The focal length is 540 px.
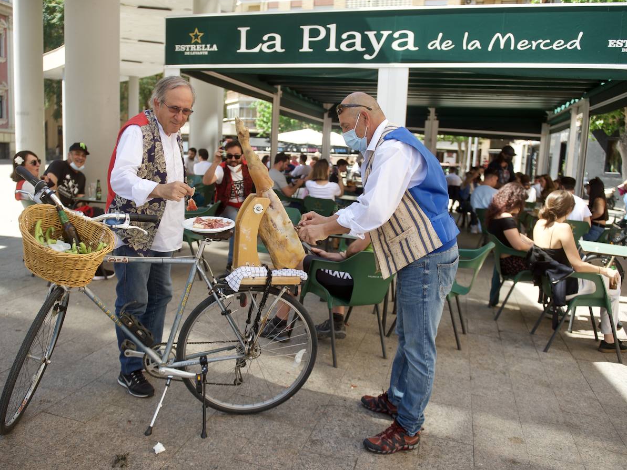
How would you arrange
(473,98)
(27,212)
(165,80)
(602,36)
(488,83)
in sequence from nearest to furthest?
(27,212) < (165,80) < (602,36) < (488,83) < (473,98)

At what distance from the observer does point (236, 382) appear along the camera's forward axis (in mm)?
3281

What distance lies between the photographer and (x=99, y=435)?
2.88 metres

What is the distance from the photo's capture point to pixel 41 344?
2880 millimetres

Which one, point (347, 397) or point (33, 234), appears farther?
point (347, 397)

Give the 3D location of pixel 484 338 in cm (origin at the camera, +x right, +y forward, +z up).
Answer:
(155, 491, -93)

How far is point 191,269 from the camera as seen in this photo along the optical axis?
303 centimetres

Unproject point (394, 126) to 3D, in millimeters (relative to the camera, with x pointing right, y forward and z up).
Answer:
(410, 2751, 552)

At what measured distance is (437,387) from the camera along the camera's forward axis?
12.4 feet

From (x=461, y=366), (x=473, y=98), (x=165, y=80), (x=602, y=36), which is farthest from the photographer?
(x=473, y=98)

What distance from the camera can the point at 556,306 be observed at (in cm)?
474

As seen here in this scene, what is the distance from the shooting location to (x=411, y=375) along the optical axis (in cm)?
287

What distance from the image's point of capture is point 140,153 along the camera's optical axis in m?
2.99

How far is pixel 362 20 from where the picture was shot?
6797 mm

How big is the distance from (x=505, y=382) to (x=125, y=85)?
38210 mm

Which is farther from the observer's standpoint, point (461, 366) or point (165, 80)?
point (461, 366)

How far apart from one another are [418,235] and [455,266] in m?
0.32

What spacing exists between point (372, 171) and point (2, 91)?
145ft

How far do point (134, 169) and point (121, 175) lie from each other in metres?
0.09

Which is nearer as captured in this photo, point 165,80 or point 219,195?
point 165,80

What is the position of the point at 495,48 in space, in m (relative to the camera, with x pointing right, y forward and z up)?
(2.17, 6.48, 2.23)

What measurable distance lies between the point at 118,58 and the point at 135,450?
22.4 feet

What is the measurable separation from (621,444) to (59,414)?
323 centimetres
